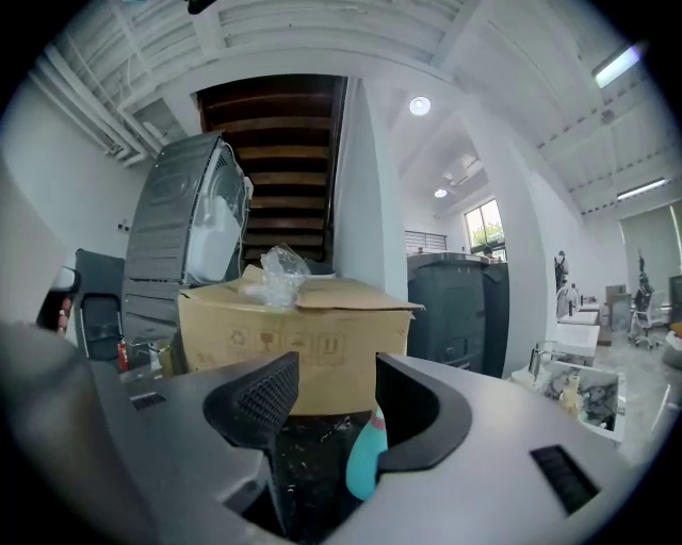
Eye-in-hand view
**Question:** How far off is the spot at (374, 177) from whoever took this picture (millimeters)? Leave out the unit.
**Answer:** 674

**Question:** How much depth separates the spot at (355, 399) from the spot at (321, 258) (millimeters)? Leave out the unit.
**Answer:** 2093

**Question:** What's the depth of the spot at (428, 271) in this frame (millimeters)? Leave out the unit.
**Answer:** 740

